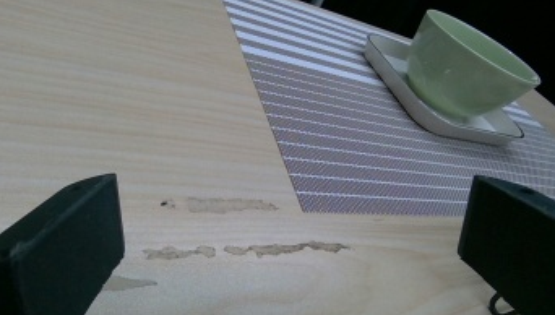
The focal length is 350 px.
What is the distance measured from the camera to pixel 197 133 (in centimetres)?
19.2

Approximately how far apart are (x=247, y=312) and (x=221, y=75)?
16.2 cm

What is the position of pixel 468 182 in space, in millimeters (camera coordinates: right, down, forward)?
(149, 20, 283)

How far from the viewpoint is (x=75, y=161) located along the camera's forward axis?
14.7cm

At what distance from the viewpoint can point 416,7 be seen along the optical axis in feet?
5.26

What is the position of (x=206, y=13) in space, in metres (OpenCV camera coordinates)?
(-0.061, -0.123, 0.301)

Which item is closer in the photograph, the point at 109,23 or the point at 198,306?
the point at 198,306

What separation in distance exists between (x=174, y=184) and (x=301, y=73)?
0.558ft

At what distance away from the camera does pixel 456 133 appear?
1.061 ft

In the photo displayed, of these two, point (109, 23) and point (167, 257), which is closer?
point (167, 257)

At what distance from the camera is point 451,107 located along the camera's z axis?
0.34 meters

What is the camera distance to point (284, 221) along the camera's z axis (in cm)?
17.4

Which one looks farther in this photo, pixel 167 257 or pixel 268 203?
pixel 268 203

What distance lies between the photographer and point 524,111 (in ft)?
1.63

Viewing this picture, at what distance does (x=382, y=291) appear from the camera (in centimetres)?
16.9

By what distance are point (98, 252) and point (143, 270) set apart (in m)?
0.06

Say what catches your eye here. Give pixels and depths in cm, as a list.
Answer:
- bowl (466,65): 30.6 cm

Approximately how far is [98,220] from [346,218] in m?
0.14
